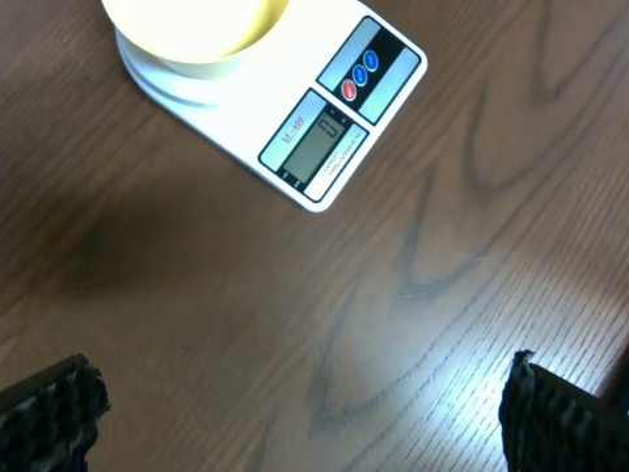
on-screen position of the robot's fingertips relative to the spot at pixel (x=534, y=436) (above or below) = above
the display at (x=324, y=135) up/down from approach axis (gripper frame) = up: 0.1 centimetres
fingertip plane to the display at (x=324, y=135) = 24.2 centimetres
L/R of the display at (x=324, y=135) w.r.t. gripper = right
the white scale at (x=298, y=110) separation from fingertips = 24.9 centimetres
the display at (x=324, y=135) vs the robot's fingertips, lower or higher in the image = higher
